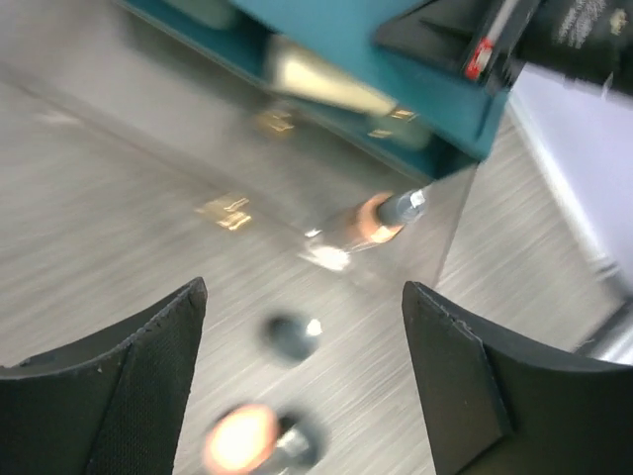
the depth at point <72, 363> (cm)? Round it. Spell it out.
seven centimetres

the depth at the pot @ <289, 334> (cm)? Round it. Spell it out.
thirty-seven centimetres

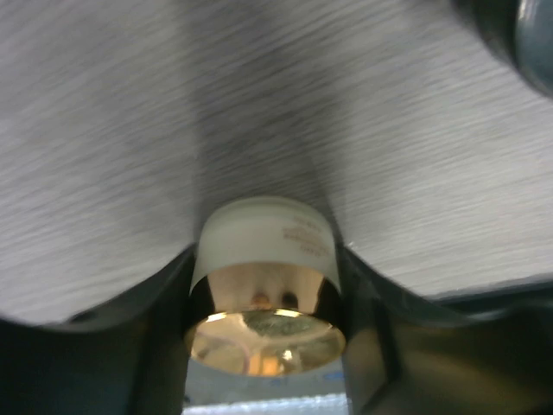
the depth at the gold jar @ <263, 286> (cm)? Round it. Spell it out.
ten centimetres

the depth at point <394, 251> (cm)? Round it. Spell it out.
fifteen centimetres

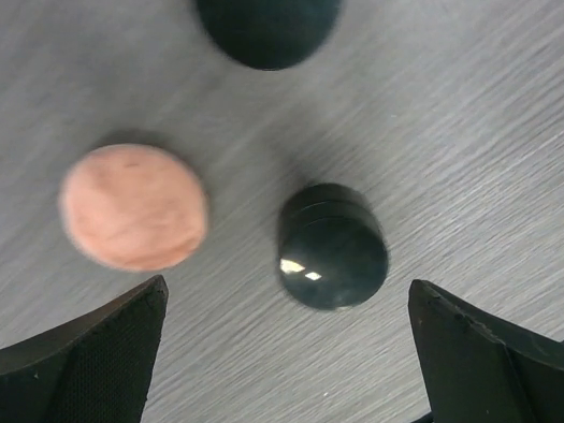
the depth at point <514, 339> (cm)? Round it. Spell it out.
nine centimetres

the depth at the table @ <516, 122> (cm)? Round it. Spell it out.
seventeen centimetres

